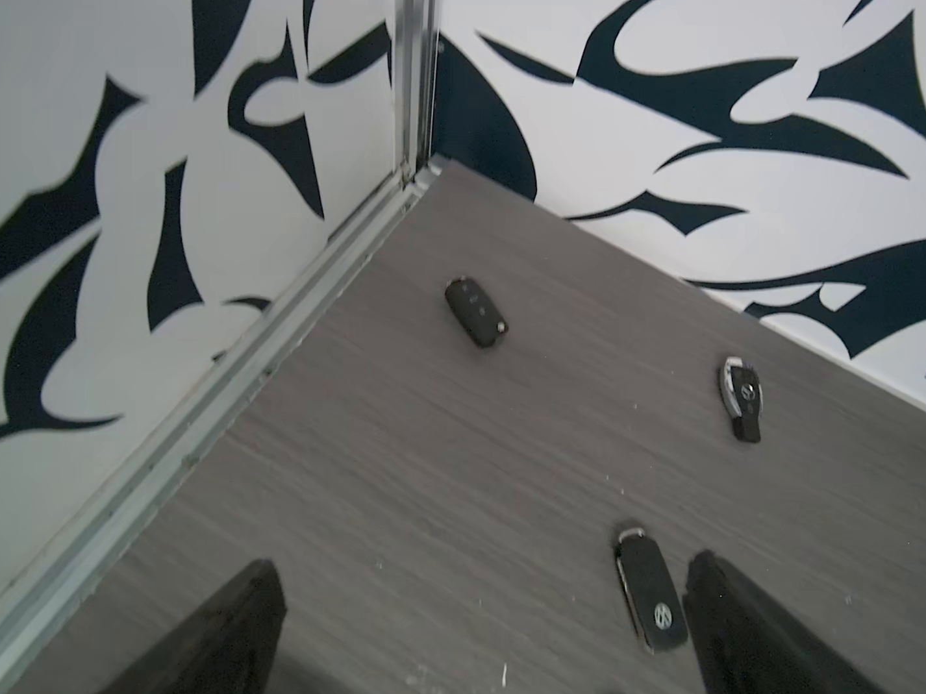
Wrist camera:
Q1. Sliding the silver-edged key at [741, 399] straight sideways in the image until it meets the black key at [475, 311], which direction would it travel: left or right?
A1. left

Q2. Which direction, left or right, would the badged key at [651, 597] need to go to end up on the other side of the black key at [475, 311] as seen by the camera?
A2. left

